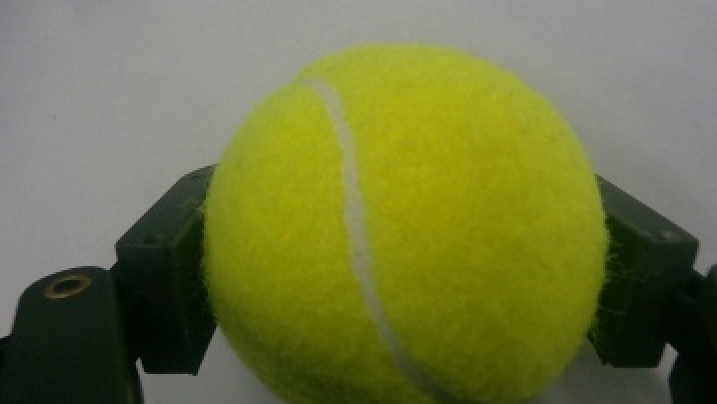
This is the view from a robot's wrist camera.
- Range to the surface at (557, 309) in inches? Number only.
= 2.4
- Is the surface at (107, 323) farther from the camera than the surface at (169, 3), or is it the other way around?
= surface at (169, 3)
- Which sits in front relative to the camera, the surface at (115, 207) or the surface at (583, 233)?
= surface at (583, 233)
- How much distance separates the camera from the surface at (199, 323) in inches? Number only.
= 3.1
